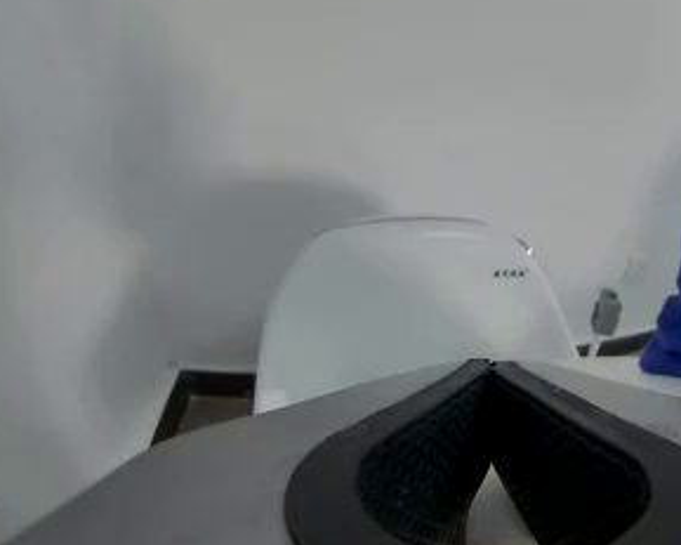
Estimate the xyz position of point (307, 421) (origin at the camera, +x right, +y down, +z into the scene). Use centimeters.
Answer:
(-0.9, 3.5, 8.9)

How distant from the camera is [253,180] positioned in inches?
28.56

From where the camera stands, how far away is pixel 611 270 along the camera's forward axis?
802 mm

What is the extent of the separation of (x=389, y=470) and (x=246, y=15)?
71.6cm

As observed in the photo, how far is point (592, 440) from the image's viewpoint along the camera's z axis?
6.2cm

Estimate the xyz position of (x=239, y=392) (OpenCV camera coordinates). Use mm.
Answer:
(-280, 323, 1030)

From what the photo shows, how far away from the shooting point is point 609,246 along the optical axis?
2.500 ft

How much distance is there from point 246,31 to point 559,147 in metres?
0.682

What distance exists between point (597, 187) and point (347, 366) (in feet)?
2.284

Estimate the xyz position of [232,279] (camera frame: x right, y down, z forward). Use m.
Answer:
(-0.241, 0.019, 0.848)

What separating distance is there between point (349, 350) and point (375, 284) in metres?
0.091

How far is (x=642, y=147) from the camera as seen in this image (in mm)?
609

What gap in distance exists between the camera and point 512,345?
478 mm

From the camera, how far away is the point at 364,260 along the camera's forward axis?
446mm

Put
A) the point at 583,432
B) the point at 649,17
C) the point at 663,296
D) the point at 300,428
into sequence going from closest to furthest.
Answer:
the point at 583,432, the point at 300,428, the point at 649,17, the point at 663,296

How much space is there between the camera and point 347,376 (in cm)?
47.6

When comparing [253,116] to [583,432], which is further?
[253,116]

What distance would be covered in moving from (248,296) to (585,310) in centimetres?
89.8

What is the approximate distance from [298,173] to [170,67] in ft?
1.037

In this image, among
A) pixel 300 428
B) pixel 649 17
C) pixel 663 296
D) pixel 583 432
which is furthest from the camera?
pixel 663 296

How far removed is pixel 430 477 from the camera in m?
0.087

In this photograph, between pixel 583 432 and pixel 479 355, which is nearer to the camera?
pixel 583 432

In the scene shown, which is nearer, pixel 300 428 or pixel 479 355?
pixel 300 428
